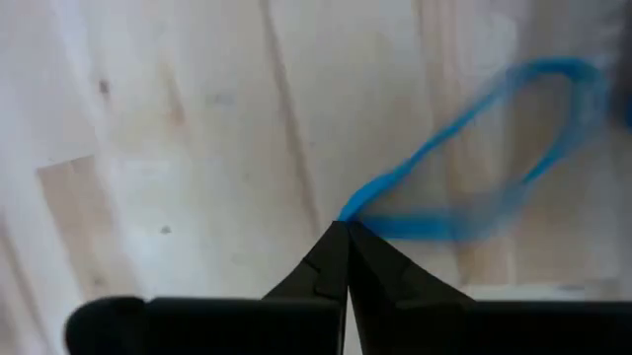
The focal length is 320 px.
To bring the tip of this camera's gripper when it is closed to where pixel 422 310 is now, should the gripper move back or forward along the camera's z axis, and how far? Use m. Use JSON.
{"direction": "back", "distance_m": 0.062}

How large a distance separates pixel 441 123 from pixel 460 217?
0.030m

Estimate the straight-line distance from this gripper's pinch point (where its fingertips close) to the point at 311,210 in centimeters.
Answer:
1.6

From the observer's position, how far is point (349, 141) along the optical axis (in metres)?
0.106

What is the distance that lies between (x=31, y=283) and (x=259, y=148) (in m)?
0.158

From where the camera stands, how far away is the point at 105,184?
141mm

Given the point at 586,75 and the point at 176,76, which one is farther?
the point at 176,76

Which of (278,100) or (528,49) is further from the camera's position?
(278,100)

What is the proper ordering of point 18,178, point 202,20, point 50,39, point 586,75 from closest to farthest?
point 586,75, point 202,20, point 50,39, point 18,178

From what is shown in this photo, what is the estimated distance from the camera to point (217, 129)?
11.9 cm

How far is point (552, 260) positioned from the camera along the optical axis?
96 millimetres

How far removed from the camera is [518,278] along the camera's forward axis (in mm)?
100

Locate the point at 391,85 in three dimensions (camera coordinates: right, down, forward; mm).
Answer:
(23, -29, 99)

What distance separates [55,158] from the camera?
5.74 inches

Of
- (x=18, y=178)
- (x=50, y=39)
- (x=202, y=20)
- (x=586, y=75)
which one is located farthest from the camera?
(x=18, y=178)

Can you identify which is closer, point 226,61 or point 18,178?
point 226,61

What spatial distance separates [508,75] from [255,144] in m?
0.082

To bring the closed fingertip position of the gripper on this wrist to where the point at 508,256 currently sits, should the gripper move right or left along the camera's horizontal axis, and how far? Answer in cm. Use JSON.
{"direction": "right", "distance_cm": 4.9}

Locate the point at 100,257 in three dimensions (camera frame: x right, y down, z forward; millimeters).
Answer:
(-103, 37, 151)

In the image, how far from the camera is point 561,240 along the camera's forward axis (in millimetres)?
94

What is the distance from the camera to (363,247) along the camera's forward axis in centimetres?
8.3

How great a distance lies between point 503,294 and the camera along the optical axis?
0.103 metres

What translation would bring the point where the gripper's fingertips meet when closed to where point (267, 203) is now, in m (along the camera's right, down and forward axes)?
(-0.029, -0.009, 0.011)

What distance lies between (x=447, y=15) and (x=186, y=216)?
0.117 m

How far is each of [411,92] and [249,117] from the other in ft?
0.182

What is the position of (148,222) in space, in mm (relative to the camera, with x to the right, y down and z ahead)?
(-73, 19, 138)

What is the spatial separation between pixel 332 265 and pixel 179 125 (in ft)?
0.282
